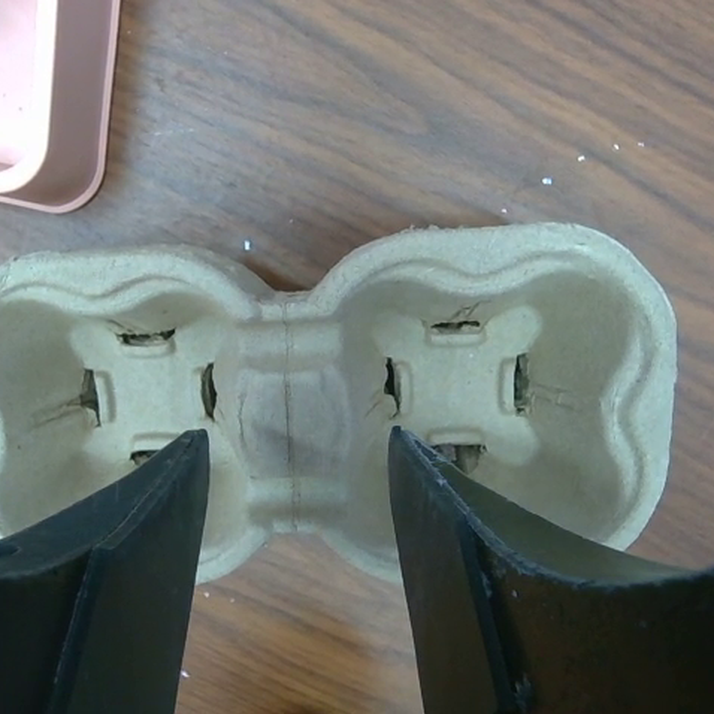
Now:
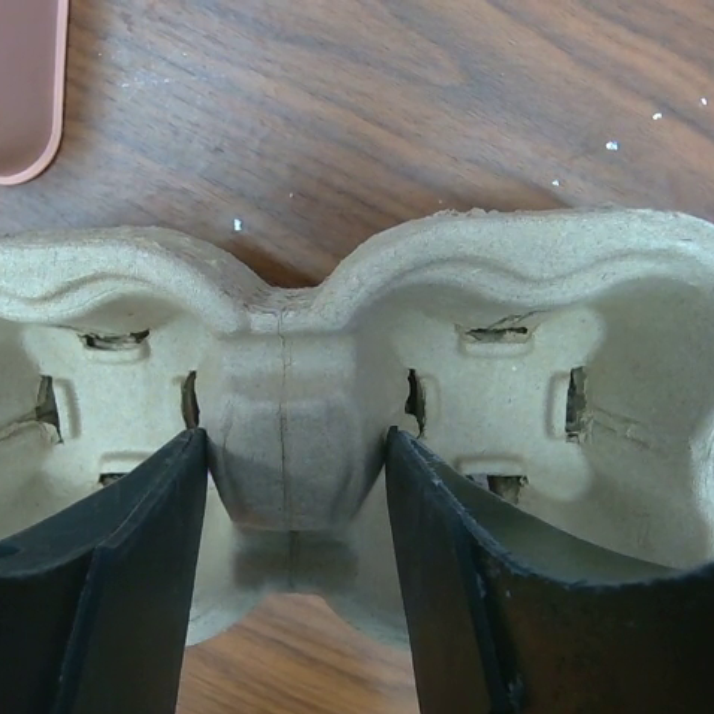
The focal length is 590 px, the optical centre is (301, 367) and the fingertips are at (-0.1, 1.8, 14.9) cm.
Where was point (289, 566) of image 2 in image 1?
[292, 509]
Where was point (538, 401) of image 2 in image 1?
[491, 382]
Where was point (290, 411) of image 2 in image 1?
[292, 380]
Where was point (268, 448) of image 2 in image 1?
[275, 410]
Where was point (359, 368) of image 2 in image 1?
[345, 349]
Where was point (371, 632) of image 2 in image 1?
[358, 561]
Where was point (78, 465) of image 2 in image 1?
[113, 445]
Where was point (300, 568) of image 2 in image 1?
[301, 510]
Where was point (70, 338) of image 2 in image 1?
[110, 337]
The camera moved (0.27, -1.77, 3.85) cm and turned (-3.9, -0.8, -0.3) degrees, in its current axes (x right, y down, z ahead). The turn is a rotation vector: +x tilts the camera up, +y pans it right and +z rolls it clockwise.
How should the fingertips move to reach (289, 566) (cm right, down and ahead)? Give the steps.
Same point in image 1: (292, 509)
Lens distortion: small
With the camera's turn undone = (292, 509) rotated by (3.9, 0.8, 0.3) degrees = (300, 467)
Shift in y = 467 - 566 = -99 px
Pixels from centre = 467 - 367 = 100 px
Depth = (focal length · move down - pixels from centre · move ahead) / shift = (590 · (-1.77) - 100 · 3.85) / (-99) = (-1044.3 - 385) / (-99) = -1429.3 / (-99) = 14.4 cm
Right of the camera = (x - centre x) · depth / focal length = (289 - 301) · 14.4 / 590 = -0.3 cm
Down from the camera = (y - centre y) · depth / focal length = (566 - 367) · 14.4 / 590 = 4.9 cm
From the fingertips = (right, down, depth) - fingertips = (-0.3, 4.9, 14.4) - (-0.1, 1.8, 14.9) = (-0.2, 3.1, -0.5) cm
Between the fingers? maybe
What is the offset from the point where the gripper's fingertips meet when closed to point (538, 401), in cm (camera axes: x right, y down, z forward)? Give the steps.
Same point in image 1: (491, 382)
Lens distortion: small
With the camera's turn undone = (491, 382) rotated by (3.9, 0.8, 0.3) degrees = (500, 343)
Shift in y = 343 - 401 = -58 px
Pixels from centre = 343 - 367 = -24 px
Depth = (focal length · move down - pixels from centre · move ahead) / shift = (590 · (-1.77) - (-24) · 3.85) / (-58) = (-1044.3 - (-92.4)) / (-58) = -951.9 / (-58) = 16.4 cm
Right of the camera = (x - centre x) · depth / focal length = (538 - 301) · 16.4 / 590 = 6.6 cm
Down from the camera = (y - centre y) · depth / focal length = (401 - 367) · 16.4 / 590 = 0.9 cm
From the fingertips = (right, down, depth) - fingertips = (6.6, 0.9, 16.4) - (-0.1, 1.8, 14.9) = (6.7, -0.9, 1.5) cm
Between the fingers? no
